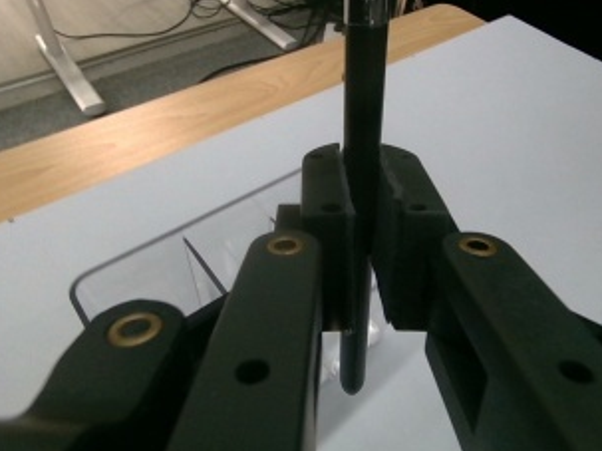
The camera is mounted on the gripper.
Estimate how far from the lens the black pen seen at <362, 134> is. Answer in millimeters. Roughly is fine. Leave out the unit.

97

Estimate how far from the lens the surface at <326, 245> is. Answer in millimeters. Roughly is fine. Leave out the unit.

86

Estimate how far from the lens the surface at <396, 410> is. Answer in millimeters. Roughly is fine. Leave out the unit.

227

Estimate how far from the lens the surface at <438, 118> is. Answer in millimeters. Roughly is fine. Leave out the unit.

398

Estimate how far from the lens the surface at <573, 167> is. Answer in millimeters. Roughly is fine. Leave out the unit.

360

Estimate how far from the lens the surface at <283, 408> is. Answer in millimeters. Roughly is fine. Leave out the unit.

50

